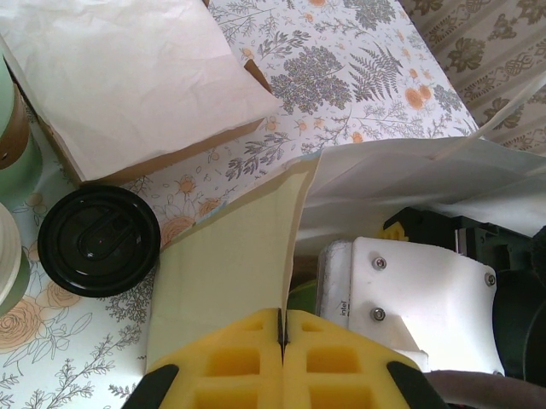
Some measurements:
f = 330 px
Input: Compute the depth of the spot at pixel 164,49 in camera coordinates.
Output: 33.2 centimetres
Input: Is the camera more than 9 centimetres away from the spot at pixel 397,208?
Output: Yes
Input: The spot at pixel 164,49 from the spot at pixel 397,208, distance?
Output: 27.7 centimetres
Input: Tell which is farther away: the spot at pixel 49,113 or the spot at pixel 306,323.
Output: The spot at pixel 49,113
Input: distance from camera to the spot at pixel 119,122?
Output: 28.7 centimetres
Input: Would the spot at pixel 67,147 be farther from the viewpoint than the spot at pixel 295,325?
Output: Yes
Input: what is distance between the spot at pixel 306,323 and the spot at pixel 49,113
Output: 28.7 centimetres
